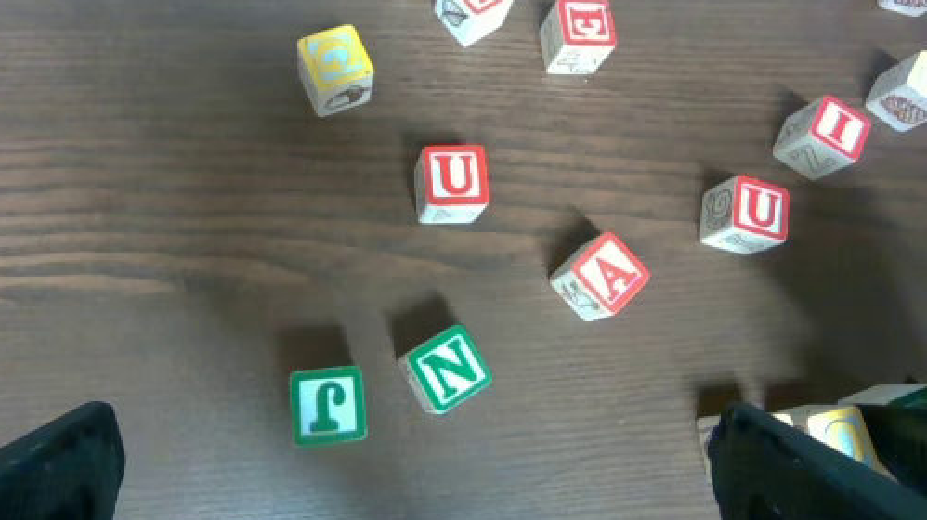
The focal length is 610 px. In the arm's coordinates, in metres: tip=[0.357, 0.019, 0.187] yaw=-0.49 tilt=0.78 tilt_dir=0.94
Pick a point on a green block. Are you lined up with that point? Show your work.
Green block: pixel (326, 389)
Where the gripper would land if it went straight down: (349, 428)
Offset right in the image: about -0.011 m
Offset up in the image: about 0.016 m
Image right, in the arm's axes = (cos(yaw), sin(yaw)) = (cos(-0.49), sin(-0.49)) = (0.882, -0.471)
Image up, in the arm's axes = (-sin(yaw), cos(yaw)) = (0.471, 0.882)
Move = offset right * image right + offset up * image up = -0.011 * (0.882, -0.471) + 0.016 * (0.471, 0.882) = (-0.002, 0.019) m
Goal = tip + move = (0.357, 0.019) + (-0.002, 0.019) = (0.355, 0.038) m
Length of the move = sqrt((-0.002)^2 + 0.019^2) = 0.019 m
Lined up (within 0.02 m)? 0.019 < 0.02, so yes
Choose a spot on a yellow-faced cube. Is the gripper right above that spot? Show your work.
Yellow-faced cube: pixel (335, 58)
Where the gripper would land if it went straight down: (349, 428)
Offset right in the image: about -0.016 m
Offset up in the image: about 0.172 m
Image right, in the arm's axes = (cos(yaw), sin(yaw)) = (cos(-0.49), sin(-0.49)) = (0.882, -0.471)
Image up, in the arm's axes = (-sin(yaw), cos(yaw)) = (0.471, 0.882)
Move = offset right * image right + offset up * image up = -0.016 * (0.882, -0.471) + 0.172 * (0.471, 0.882) = (0.067, 0.159) m
Goal = tip + move = (0.357, 0.019) + (0.067, 0.159) = (0.424, 0.178) m
Length of the move = sqrt(0.067^2 + 0.159^2) = 0.173 m
Lined up (within 0.02 m)? 0.173 >= 0.02, so no
